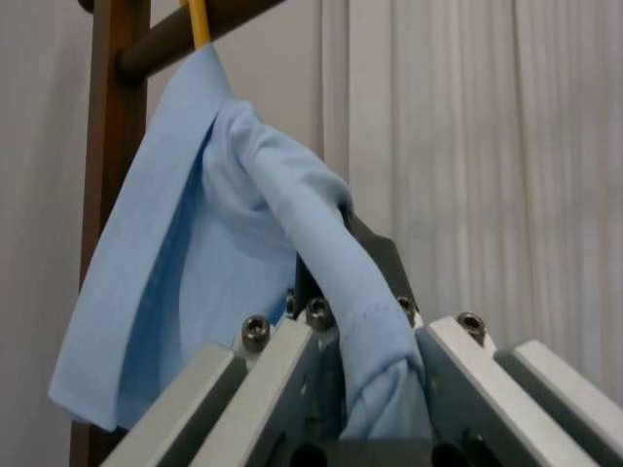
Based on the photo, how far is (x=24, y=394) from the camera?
0.990 ft

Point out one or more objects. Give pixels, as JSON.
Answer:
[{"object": "shirt", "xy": [196, 242]}]

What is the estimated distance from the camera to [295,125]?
2.057 feet

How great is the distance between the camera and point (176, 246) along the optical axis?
0.573 ft

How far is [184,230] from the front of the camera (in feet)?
0.575
